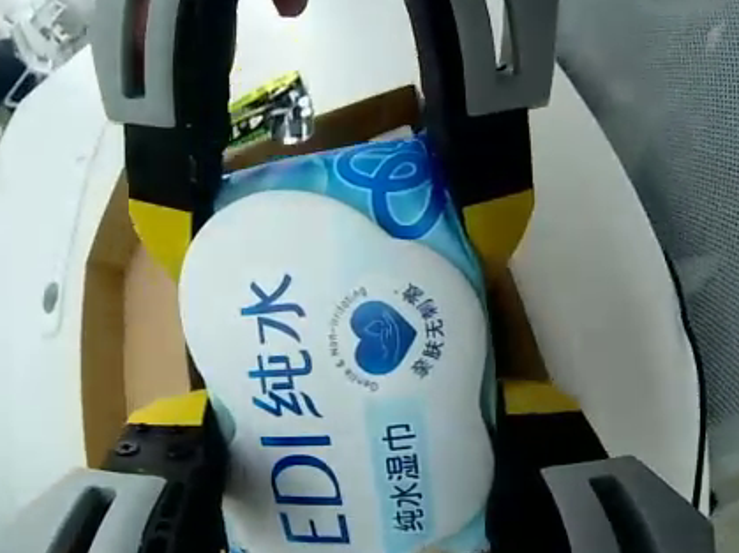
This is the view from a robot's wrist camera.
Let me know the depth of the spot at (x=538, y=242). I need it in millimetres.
Approximately 237 mm
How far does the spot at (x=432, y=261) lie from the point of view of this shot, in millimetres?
Approximately 86 mm
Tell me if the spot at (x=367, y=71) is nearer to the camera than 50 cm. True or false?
True
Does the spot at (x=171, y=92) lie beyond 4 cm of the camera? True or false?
True
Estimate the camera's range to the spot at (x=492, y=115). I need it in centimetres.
Approximately 7.6 cm
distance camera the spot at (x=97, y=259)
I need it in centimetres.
Approximately 26.4 cm
